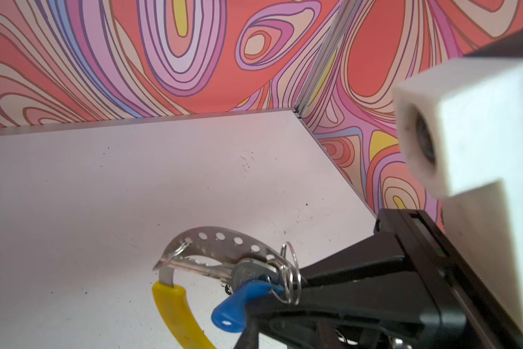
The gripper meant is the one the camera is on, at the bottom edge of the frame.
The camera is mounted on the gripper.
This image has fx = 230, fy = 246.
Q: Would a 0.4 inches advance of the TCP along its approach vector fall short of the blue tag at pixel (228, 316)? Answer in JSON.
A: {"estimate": true}
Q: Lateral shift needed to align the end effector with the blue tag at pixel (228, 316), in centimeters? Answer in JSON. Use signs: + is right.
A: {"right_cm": -3.0}
